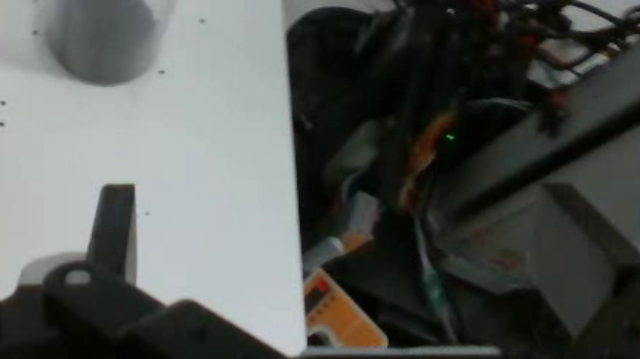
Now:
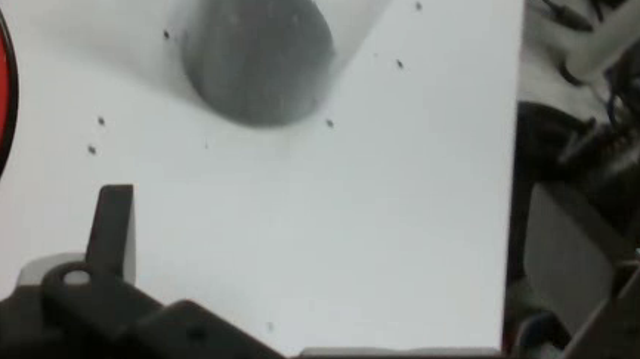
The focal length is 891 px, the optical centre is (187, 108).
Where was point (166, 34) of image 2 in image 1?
[35, 32]
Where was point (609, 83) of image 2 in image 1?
out of view
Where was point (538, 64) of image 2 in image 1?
out of view
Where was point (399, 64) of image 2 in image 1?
[202, 21]
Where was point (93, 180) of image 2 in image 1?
[7, 145]
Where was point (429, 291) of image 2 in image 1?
[245, 171]
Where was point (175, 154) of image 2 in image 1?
[59, 116]
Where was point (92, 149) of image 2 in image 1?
[1, 124]
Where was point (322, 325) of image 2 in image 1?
[180, 208]
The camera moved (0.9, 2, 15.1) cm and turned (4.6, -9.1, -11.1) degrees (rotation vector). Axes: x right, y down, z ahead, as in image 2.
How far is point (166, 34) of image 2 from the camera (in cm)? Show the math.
In image 1: (35, 32)
Lens distortion: small
Without the rotation = (35, 32) rotated by (-4.6, 9.1, 11.1) degrees = (188, 90)
Parallax in y = 90 - 34 = 56 px
Pixels from centre = 90 - 108 = -18 px
Depth = (focal length * move down - pixels from centre * move ahead) / parallax = (891 * 2 - (-18) * 15.1) / 56 = (1782 - (-271.8)) / 56 = 2053.8 / 56 = 36.7 cm
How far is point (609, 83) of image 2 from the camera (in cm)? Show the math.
In image 1: out of view, so can't triangulate
Estimated depth: about 105.6 cm
